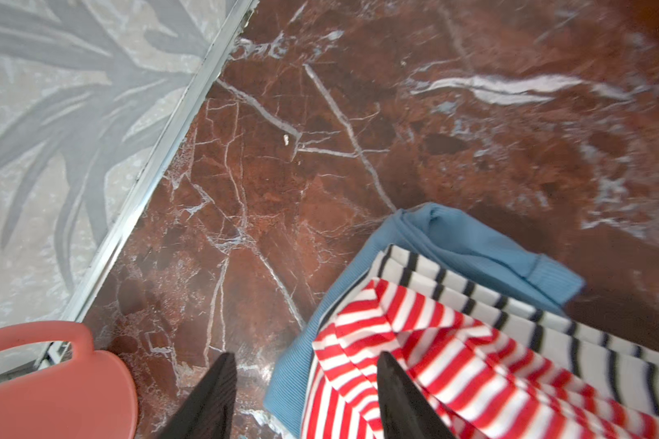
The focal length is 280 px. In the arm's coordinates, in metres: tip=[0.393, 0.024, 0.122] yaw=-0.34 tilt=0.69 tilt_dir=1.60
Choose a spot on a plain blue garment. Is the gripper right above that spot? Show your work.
Plain blue garment: at (432, 229)
Going straight down, the gripper lands at: (331, 333)
Offset right in the picture ≈ 0.059 m
Offset up in the picture ≈ 0.053 m
Picture right, in the arm's axes = (cos(yaw), sin(yaw)) = (cos(-0.34), sin(-0.34)) = (0.943, -0.333)
Picture up, in the arm's axes = (-sin(yaw), cos(yaw)) = (0.333, 0.943)
Move = offset right · picture right + offset up · picture up = 0.059 · (0.943, -0.333) + 0.053 · (0.333, 0.943) = (0.073, 0.030) m
Goal = tip + move = (0.393, 0.024) + (0.073, 0.030) = (0.466, 0.054) m
Length of the move = √(0.073² + 0.030²) = 0.079 m
Lined up (within 0.02 m)? 0.079 ≥ 0.02, so no
